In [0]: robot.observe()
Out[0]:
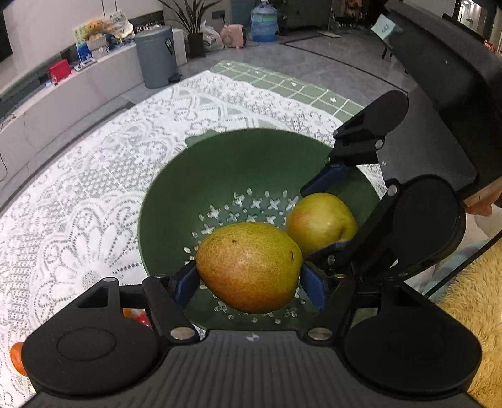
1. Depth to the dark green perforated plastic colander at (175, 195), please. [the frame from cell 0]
210 millimetres
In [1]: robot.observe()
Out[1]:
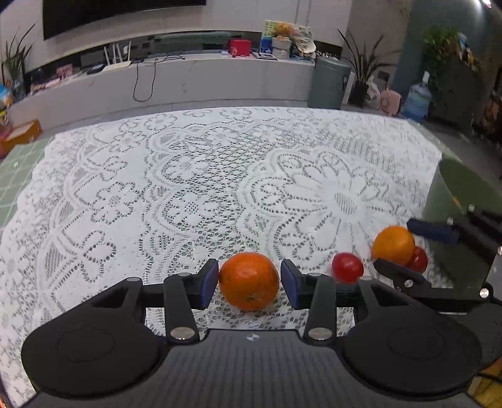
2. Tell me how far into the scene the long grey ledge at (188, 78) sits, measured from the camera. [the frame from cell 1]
1320 millimetres
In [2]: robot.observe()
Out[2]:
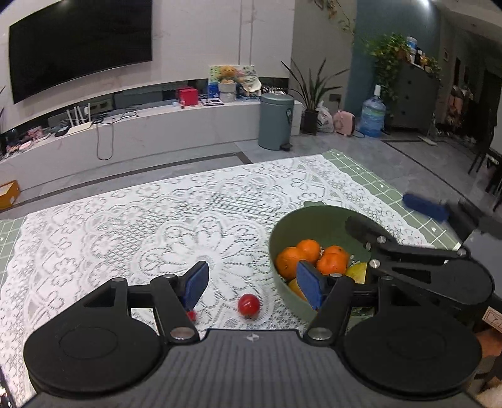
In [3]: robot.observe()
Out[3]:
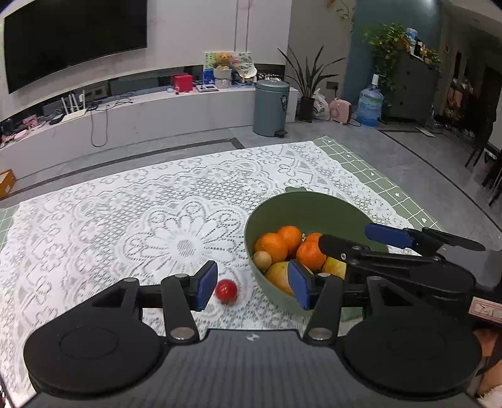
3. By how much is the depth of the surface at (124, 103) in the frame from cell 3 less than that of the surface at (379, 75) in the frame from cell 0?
276 millimetres
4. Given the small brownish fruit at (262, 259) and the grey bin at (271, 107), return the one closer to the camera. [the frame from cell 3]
The small brownish fruit
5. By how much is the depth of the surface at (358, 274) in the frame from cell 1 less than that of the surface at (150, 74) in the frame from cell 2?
1263 millimetres
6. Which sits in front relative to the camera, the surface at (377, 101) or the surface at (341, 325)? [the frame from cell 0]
The surface at (341, 325)
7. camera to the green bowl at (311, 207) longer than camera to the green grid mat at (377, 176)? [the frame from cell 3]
No
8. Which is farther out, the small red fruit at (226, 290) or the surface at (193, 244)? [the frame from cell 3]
The surface at (193, 244)
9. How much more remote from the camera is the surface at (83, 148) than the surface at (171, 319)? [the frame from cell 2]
1241 millimetres
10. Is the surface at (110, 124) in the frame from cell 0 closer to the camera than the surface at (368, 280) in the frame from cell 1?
No
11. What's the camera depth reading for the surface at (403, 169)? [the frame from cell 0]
116 millimetres
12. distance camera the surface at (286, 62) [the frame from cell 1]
1392 millimetres
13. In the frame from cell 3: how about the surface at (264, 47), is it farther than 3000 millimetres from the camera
No
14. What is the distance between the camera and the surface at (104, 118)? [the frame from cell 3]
1297 millimetres
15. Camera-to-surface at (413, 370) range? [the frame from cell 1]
37 millimetres
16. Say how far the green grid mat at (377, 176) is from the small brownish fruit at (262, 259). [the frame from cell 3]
468 millimetres
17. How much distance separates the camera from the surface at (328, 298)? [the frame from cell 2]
81 millimetres
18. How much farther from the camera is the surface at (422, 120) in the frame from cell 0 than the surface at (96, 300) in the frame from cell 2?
36 millimetres
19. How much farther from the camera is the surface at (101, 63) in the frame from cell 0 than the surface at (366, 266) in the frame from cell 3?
901 millimetres
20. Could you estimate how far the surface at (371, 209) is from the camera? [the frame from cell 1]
267 millimetres
